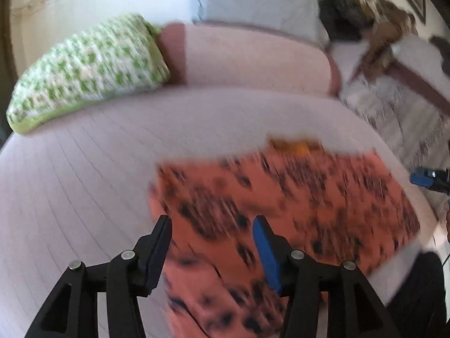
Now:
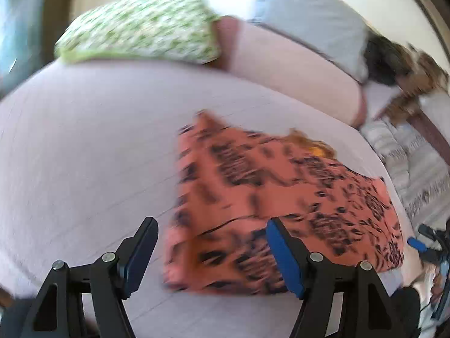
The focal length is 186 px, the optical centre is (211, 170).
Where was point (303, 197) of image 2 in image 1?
[295, 216]
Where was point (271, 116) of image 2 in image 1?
[243, 124]
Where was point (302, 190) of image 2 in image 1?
[293, 208]
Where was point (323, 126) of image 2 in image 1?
[300, 110]
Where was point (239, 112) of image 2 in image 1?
[208, 133]
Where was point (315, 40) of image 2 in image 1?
[266, 21]
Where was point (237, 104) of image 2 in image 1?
[204, 124]
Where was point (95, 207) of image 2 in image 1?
hidden
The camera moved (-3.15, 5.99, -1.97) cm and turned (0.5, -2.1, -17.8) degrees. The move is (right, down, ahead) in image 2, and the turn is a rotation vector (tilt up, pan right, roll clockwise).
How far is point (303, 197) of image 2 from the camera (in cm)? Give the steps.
Same point in image 1: (295, 216)
Lens distortion: too large to triangulate
Depth ≈ 23.8 cm
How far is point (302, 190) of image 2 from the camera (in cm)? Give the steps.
Same point in image 1: (293, 208)
Lens distortion: too large to triangulate
Depth ≈ 24.8 cm
